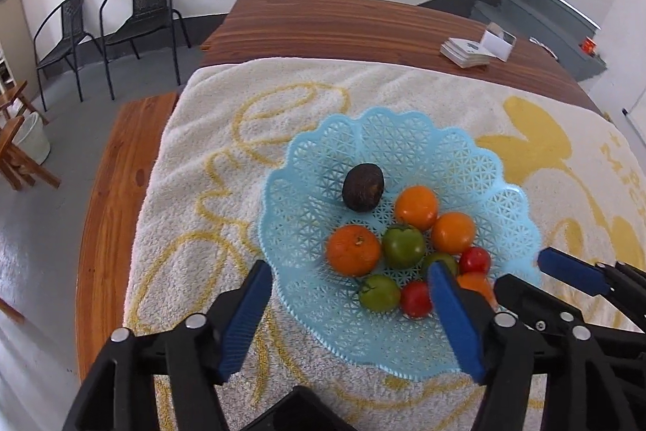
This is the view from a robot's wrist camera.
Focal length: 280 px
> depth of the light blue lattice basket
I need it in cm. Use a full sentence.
From where the picture was taken, the light blue lattice basket is about 21.6 centimetres away.
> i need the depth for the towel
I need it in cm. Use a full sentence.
Relative to the camera, the towel sits at a depth of 22.8 centimetres.
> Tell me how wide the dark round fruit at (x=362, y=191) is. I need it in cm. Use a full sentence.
The width of the dark round fruit at (x=362, y=191) is 3.6 centimetres.
